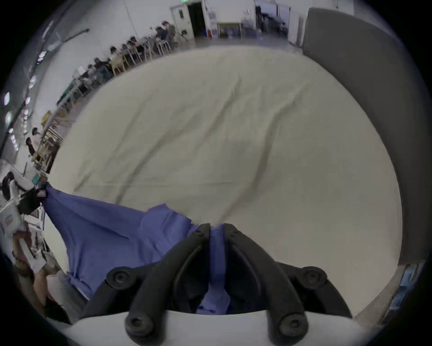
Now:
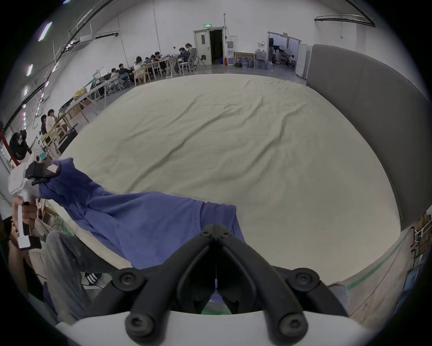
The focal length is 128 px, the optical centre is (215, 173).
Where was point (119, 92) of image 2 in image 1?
[100, 87]
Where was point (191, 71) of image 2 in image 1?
[172, 50]
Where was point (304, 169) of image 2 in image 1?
[287, 246]
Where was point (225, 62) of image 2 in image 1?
[209, 34]
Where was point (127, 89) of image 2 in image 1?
[108, 81]
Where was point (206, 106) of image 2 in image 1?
[152, 118]
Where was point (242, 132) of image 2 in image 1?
[190, 174]
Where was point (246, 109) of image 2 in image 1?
[208, 113]
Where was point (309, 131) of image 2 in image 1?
[312, 147]
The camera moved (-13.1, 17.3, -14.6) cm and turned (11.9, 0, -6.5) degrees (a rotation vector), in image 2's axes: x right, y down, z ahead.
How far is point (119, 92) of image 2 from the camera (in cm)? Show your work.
Same point in image 1: (100, 87)
Lens distortion: too large to triangulate
Depth ≈ 429.7 cm
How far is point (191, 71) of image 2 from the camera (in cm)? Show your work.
Same point in image 1: (172, 50)
Lens distortion: too large to triangulate
Depth ≈ 444.2 cm
